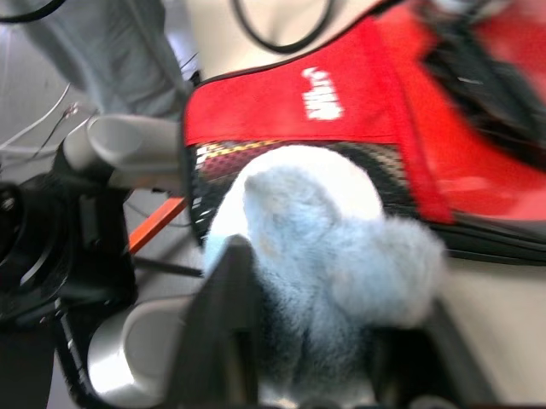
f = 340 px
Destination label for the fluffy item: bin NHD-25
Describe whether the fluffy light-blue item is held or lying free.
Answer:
Held by the gripper
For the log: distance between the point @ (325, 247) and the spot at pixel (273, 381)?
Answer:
Roughly 3.3 centimeters
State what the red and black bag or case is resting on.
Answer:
The red and black bag or case is on a pale tabletop.
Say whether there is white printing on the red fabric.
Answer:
Yes, there is white printing on the red fabric.
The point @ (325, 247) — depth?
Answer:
Roughly 7.2 centimeters
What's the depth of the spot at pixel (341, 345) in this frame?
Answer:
Roughly 6.9 centimeters
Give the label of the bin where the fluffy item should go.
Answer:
Bin NHD-25
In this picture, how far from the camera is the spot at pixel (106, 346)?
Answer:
Roughly 27.6 centimeters
